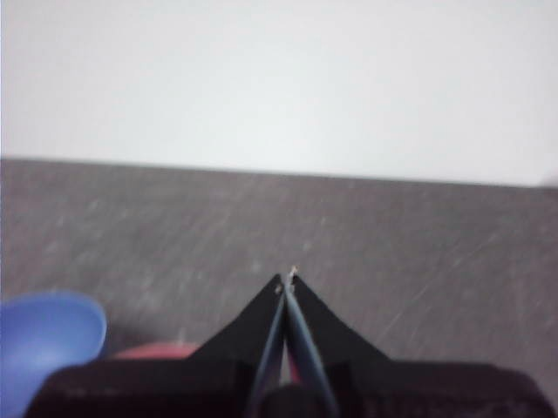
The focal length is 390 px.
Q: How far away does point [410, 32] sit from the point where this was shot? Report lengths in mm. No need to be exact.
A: 674mm
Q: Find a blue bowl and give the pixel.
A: [44, 334]
